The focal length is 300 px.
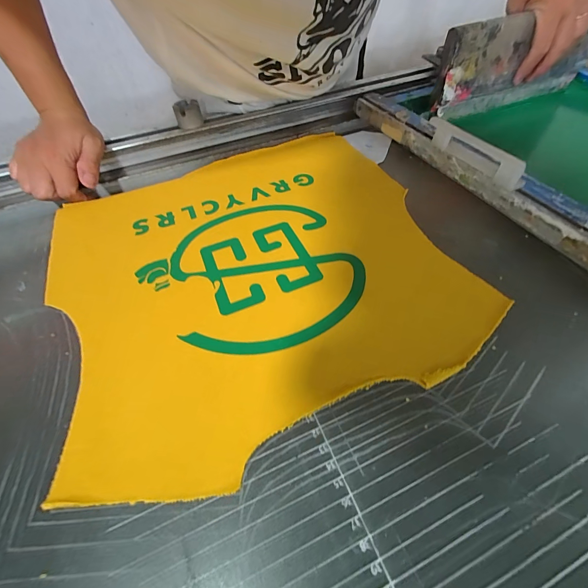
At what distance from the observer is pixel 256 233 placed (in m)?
0.319

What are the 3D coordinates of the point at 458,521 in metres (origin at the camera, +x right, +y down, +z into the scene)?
(0.089, 0.123, 0.167)

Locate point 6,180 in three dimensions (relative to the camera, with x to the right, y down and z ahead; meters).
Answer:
(-0.381, -0.151, 0.386)

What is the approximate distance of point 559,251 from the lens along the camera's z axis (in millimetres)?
278

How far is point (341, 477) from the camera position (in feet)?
0.594

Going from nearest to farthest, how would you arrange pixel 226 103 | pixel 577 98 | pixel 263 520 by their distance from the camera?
pixel 263 520, pixel 226 103, pixel 577 98

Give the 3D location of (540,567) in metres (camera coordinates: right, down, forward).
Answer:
(0.123, 0.137, 0.155)

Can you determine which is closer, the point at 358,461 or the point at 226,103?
the point at 358,461

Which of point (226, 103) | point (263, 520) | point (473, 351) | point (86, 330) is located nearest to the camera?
point (263, 520)

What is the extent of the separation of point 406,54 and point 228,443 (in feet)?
4.985

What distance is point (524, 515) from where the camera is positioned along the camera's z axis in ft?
0.550

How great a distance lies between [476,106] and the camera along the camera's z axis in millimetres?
441

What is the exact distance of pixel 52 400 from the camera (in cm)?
21.7

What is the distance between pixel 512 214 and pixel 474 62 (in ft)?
0.764

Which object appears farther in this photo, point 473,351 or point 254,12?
point 254,12

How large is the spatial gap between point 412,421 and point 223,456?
123mm

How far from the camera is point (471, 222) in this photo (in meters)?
0.321

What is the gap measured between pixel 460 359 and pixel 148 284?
273 millimetres

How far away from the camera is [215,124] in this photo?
1.440 feet

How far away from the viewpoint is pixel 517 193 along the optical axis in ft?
0.984

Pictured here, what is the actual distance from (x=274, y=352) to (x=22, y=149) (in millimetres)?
412

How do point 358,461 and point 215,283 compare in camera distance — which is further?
point 215,283

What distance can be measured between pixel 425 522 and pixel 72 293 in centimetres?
32.8
